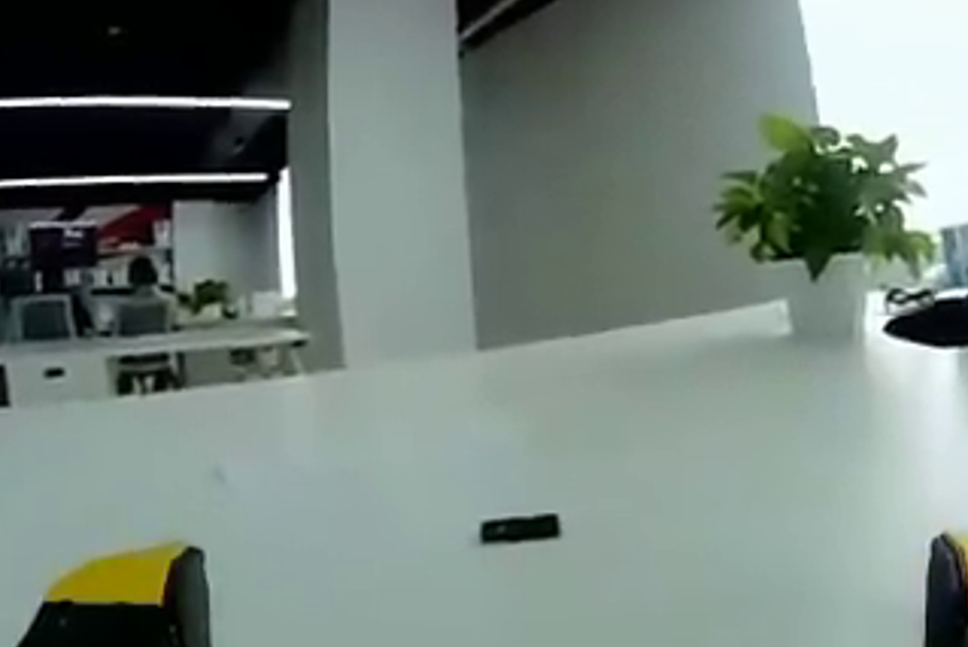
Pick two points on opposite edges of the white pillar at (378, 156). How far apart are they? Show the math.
Actual size ≈ 79.6 cm
Edges: (292, 162), (459, 152)
Apparent size = √((459 - 292)² + (162 - 152)²) = 167 px
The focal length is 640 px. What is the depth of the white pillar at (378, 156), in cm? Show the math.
Depth = focal length · actual size / apparent size = 640 · 79.6 / 167 = 305.1 cm
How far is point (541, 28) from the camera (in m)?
3.628
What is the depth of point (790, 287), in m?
0.957
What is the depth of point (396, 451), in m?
0.498
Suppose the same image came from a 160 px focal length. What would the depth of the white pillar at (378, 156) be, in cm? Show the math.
Depth = focal length · actual size / apparent size = 160 · 79.6 / 167 = 76.3 cm
